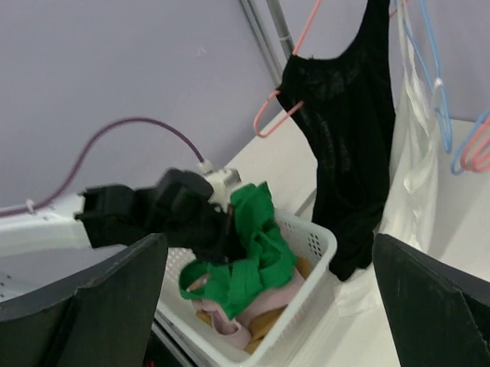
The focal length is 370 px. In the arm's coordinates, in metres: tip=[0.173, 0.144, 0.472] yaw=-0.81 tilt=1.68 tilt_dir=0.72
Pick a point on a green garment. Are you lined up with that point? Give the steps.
Green garment: pixel (233, 285)
Going straight down, the gripper lands: below the picture
Error right in the picture ~ -0.197 m
Error up in the picture ~ 0.219 m
Picture right, in the arm's axes = (cos(yaw), sin(yaw)) = (cos(-0.81), sin(-0.81)) = (0.689, -0.724)
Picture up, in the arm's axes = (-sin(yaw), cos(yaw)) = (0.724, 0.689)
Move = error right * picture right + error up * picture up = -0.197 * (0.689, -0.724) + 0.219 * (0.724, 0.689) = (0.023, 0.294) m
New position = tip + move = (0.173, 0.144) + (0.023, 0.294) = (0.196, 0.438) m
Length of the move = sqrt(0.023**2 + 0.294**2) = 0.295 m
Lined up (within 0.02 m)? 0.295 >= 0.02, so no
